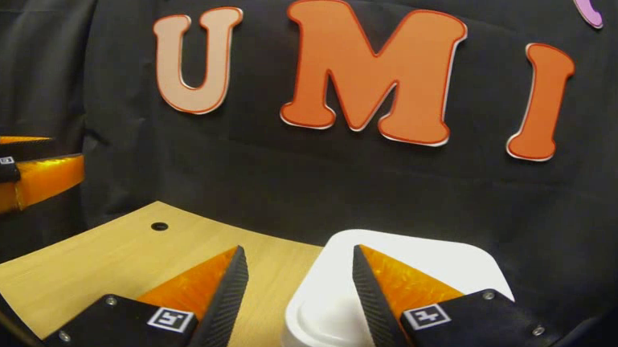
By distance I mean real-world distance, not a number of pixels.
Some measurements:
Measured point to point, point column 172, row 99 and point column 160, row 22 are 10.4 inches apart.
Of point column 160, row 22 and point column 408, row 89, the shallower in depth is point column 408, row 89.
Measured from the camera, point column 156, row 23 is 20.0 inches away.
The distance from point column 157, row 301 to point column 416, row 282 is 4.5 inches.
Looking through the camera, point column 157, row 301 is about 3.2 inches away.
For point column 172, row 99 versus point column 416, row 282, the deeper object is point column 172, row 99.
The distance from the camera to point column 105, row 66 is 20.0 inches.
